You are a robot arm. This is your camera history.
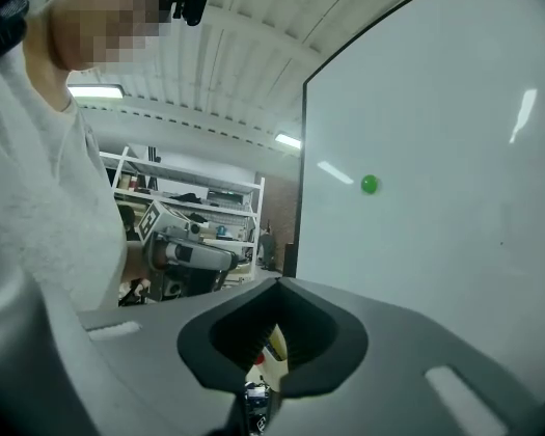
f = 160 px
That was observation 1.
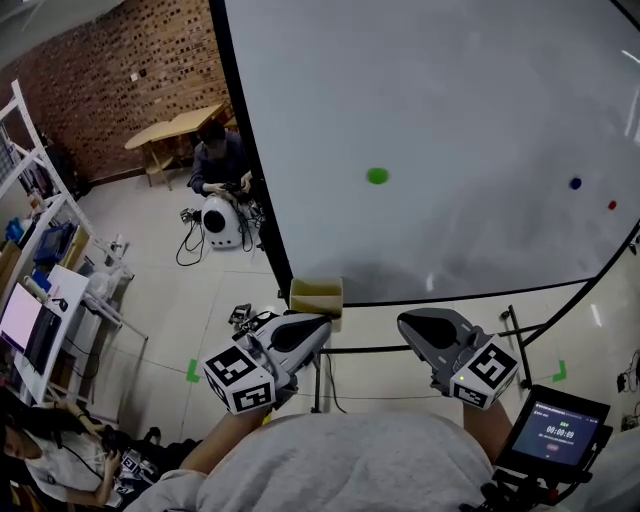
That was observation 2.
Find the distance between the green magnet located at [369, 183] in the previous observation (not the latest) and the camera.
0.23 metres

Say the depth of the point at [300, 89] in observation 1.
1.72 metres

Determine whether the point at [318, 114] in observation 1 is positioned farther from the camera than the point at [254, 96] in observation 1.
no

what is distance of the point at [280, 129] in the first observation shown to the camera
2.58 metres

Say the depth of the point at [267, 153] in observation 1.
2.89 metres

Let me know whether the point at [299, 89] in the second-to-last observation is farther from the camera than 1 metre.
yes

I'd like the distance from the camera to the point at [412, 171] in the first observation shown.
0.17 metres

